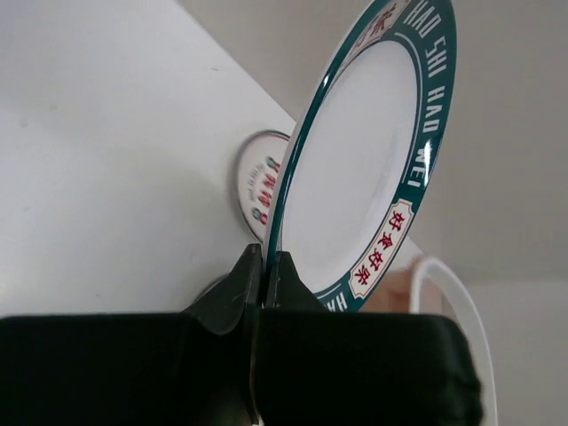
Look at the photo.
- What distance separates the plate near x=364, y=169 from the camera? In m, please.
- 0.221 m.
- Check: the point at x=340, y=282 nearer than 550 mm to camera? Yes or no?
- Yes.
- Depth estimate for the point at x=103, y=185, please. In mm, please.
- 371 mm.
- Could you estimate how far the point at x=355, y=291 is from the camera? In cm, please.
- 24.7 cm.
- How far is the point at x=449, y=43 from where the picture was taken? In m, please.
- 0.198 m.
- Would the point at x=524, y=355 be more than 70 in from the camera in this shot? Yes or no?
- No.
